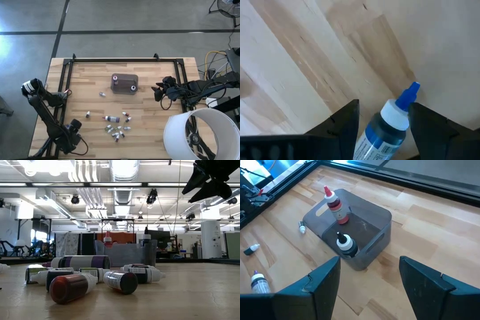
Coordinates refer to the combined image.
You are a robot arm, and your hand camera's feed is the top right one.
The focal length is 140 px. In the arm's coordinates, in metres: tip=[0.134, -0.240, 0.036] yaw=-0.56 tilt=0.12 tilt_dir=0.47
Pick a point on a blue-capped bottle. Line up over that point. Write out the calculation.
Blue-capped bottle: pixel (390, 122)
Where the gripper would land: (380, 92)
Offset right in the image: about 0.006 m
Offset up in the image: about -0.017 m
Image right, in the arm's axes = (cos(yaw), sin(yaw)) = (cos(-0.56), sin(-0.56)) = (0.847, -0.531)
Image up, in the arm's axes = (-sin(yaw), cos(yaw)) = (0.531, 0.847)
Move = offset right * image right + offset up * image up = 0.006 * (0.847, -0.531) + (-0.017) * (0.531, 0.847) = (-0.004, -0.018) m
Target = tip + move = (0.134, -0.240) + (-0.004, -0.018) = (0.130, -0.258) m
Length of the move = sqrt((-0.004)^2 + (-0.018)^2) = 0.018 m
Lined up already (within 0.02 m)? 0.018 < 0.02, so yes
